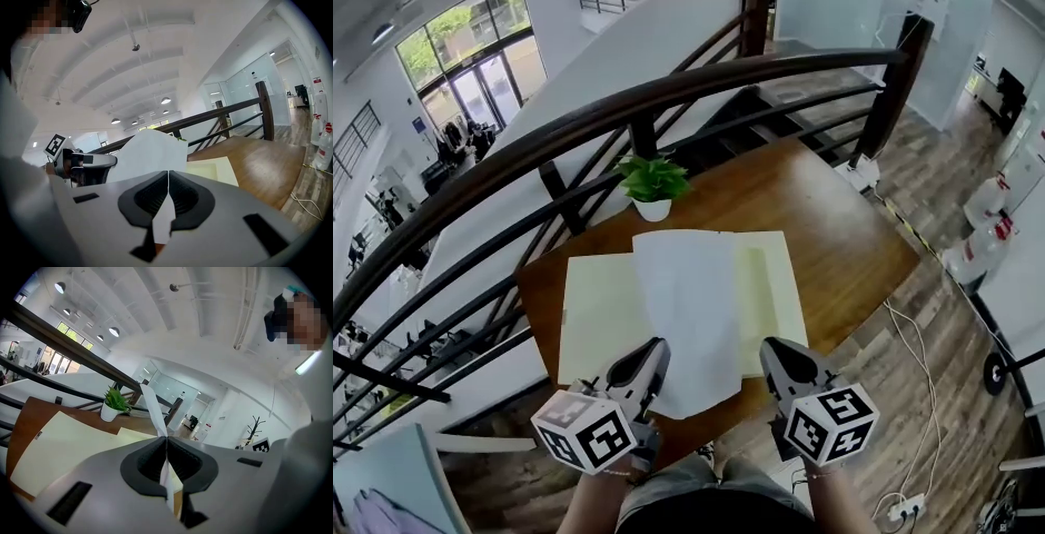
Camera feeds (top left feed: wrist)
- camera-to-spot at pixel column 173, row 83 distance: 14.0 feet.
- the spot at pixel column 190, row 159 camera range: 1.7 feet.
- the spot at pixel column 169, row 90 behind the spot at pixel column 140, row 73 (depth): 6.2 feet.
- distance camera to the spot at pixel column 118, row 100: 13.1 feet.
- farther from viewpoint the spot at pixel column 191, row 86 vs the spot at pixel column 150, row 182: The spot at pixel column 191, row 86.
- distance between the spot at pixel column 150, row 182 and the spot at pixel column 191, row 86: 12.6 feet.
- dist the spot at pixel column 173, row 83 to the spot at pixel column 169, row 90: 2.0 feet.
